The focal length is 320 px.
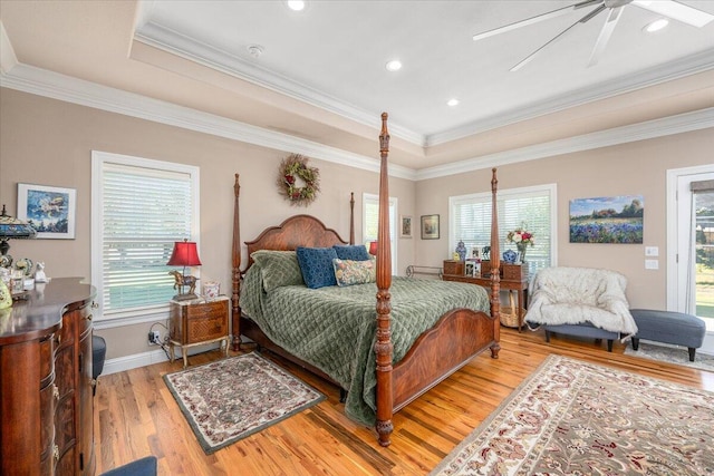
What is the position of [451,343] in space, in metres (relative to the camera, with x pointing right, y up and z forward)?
(0.83, -0.94, 2.81)

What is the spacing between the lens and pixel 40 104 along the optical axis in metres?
2.79

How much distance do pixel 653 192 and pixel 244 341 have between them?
5.40 m

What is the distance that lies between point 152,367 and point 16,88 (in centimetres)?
276

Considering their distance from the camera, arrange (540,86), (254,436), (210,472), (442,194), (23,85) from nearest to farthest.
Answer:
(210,472), (254,436), (23,85), (540,86), (442,194)

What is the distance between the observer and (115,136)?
313 cm

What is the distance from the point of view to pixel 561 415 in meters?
2.43

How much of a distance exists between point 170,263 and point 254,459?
2064 mm

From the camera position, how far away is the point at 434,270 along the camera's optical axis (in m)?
6.14

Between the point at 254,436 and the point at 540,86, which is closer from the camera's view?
the point at 254,436

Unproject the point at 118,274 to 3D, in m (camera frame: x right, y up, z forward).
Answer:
(-2.40, -0.37, 3.21)

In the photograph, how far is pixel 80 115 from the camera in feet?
9.71

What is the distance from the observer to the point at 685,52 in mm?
2951

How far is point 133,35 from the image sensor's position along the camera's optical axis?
229 centimetres

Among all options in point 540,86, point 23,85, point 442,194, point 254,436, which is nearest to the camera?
point 254,436

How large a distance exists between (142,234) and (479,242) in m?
4.93

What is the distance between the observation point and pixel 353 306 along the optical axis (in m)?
2.53

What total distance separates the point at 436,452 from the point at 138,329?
10.1 ft

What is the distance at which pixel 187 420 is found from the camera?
2.33 m

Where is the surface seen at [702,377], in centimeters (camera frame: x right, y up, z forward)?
(333, -135, 307)

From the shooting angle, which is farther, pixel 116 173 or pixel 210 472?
pixel 116 173

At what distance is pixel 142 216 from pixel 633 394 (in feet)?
16.1
